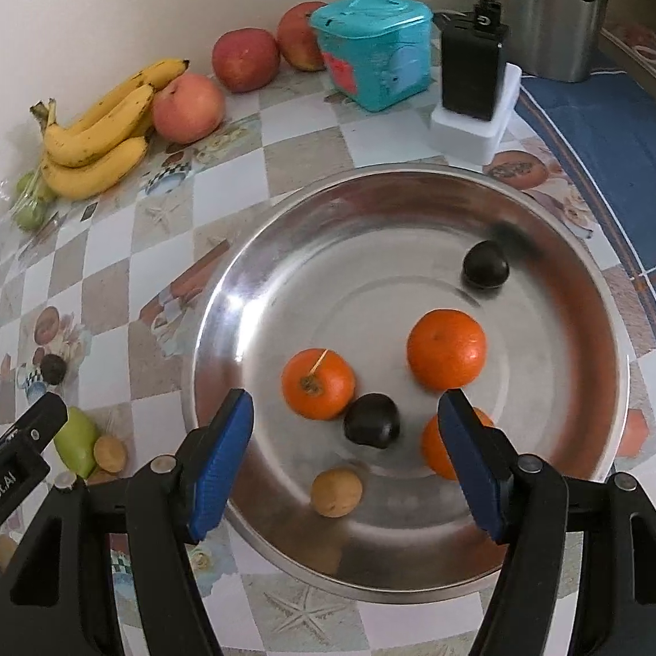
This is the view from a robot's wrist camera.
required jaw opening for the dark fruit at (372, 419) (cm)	2.9
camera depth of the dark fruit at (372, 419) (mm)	159
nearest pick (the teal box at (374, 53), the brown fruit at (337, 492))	brown fruit
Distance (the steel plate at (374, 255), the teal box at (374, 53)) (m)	0.152
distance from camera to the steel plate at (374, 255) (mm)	212
